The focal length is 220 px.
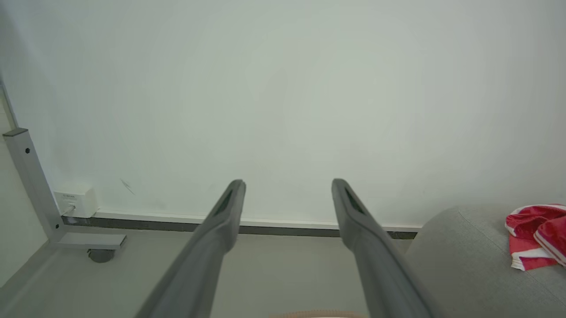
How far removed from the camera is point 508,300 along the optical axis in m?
0.371

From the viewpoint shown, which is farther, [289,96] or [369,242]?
[289,96]

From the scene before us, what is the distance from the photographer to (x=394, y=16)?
52.2 centimetres

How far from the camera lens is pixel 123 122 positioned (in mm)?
576

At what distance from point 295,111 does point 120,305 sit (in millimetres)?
678

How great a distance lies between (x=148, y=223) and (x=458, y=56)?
3.561ft

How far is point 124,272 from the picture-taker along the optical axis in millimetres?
592

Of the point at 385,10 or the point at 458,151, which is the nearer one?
the point at 385,10

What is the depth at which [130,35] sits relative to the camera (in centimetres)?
48.8

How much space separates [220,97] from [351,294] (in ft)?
2.257

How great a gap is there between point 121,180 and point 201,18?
52.4cm

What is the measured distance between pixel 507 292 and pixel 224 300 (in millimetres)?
626

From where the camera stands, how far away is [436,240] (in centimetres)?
54.4

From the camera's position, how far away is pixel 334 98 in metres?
0.603

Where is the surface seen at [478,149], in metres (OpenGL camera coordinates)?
(0.678, 0.069, -0.725)

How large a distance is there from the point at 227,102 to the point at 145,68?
0.212 meters

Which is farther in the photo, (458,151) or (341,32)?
(458,151)

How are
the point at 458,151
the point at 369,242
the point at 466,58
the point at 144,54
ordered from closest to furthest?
1. the point at 369,242
2. the point at 144,54
3. the point at 466,58
4. the point at 458,151

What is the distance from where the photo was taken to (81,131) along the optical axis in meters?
0.574

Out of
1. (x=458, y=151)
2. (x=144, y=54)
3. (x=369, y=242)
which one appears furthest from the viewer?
(x=458, y=151)

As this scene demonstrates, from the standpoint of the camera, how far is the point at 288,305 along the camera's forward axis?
1.935ft

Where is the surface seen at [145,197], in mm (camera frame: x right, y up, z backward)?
(-446, -94, -688)

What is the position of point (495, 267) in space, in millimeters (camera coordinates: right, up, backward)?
(426, -200, -410)
